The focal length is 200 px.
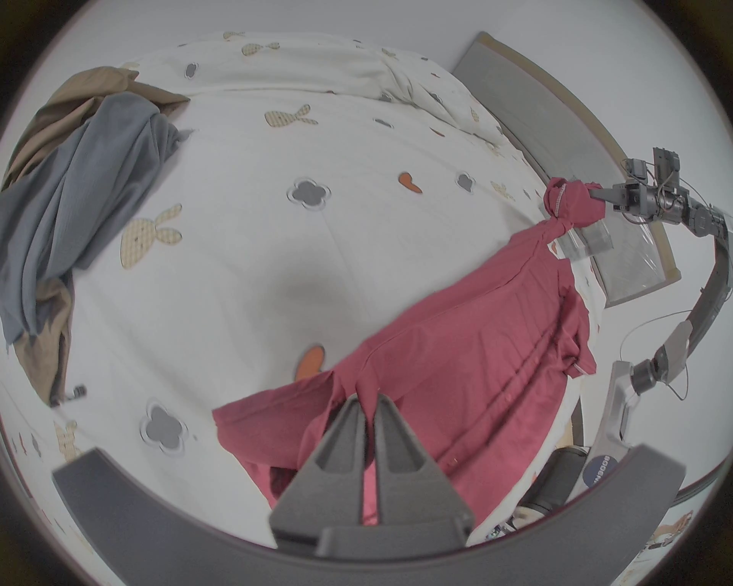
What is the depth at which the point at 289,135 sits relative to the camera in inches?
8.71

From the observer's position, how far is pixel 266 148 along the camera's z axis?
0.202 metres

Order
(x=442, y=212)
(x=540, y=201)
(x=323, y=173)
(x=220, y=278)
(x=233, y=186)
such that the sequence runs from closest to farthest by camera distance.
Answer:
(x=220, y=278) < (x=233, y=186) < (x=323, y=173) < (x=442, y=212) < (x=540, y=201)

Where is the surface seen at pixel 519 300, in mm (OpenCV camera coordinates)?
(238, 11, 261)

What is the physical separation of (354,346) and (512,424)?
21.4 cm

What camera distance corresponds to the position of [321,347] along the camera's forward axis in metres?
0.157

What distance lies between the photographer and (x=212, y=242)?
150 mm

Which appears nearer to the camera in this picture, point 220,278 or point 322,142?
point 220,278

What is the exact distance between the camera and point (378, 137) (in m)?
0.278

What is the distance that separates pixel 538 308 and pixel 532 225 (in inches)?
9.63

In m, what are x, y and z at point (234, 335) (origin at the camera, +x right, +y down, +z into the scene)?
(-0.104, 0.033, 0.136)

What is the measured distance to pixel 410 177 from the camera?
26.5 centimetres

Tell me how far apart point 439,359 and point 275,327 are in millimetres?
147

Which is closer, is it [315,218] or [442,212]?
[315,218]

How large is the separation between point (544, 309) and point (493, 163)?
411mm

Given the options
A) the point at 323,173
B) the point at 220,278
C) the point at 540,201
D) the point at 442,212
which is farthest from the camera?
the point at 540,201

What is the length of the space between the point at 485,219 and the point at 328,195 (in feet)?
0.871

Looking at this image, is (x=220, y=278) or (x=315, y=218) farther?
(x=315, y=218)

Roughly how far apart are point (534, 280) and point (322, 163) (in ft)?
1.282

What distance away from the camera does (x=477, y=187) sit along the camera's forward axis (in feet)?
1.082

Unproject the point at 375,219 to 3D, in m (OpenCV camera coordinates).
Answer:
(0.010, -0.085, 0.216)

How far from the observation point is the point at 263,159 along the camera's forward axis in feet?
0.642

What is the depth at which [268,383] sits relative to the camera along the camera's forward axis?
135mm
